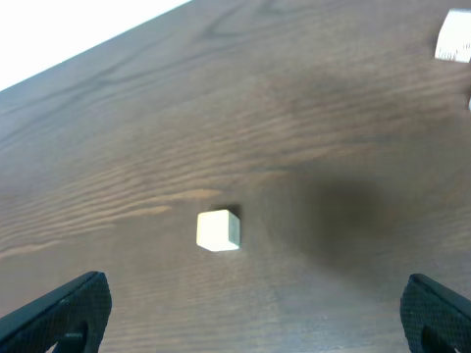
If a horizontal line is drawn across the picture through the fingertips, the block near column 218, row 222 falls above it.
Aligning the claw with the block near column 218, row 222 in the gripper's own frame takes 0.031m left and 0.091m down.
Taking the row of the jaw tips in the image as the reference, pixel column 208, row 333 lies below it.
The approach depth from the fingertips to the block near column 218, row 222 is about 0.170m.
